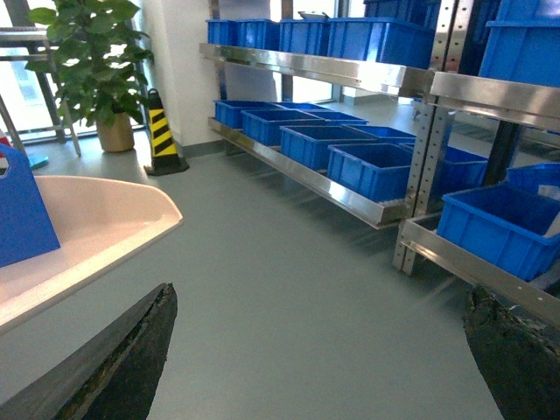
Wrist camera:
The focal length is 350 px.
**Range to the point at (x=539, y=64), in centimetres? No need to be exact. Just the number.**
91

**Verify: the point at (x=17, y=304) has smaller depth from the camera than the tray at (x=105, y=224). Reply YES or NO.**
YES.

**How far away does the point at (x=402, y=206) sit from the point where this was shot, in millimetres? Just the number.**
1502

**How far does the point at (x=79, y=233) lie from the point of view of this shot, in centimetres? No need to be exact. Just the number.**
29

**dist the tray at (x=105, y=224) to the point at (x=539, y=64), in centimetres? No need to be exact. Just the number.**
110

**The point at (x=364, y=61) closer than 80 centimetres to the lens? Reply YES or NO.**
NO.

